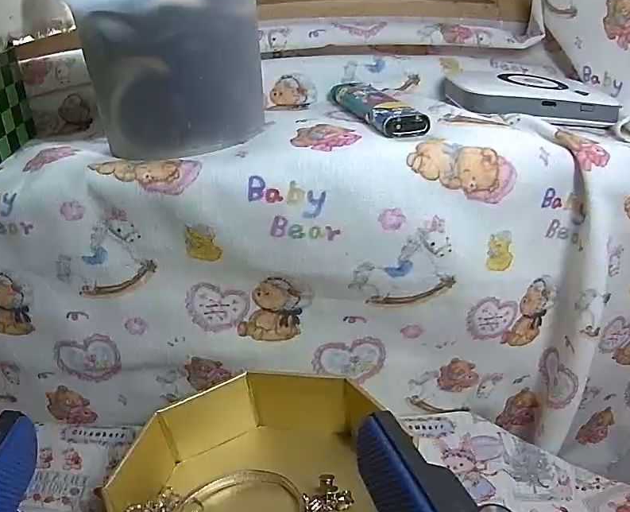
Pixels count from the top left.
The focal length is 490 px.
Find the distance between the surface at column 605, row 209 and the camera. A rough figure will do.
20 cm
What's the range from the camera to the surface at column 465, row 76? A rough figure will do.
26 cm
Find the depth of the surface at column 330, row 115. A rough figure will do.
24 cm
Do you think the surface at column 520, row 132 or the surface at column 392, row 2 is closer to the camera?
the surface at column 520, row 132
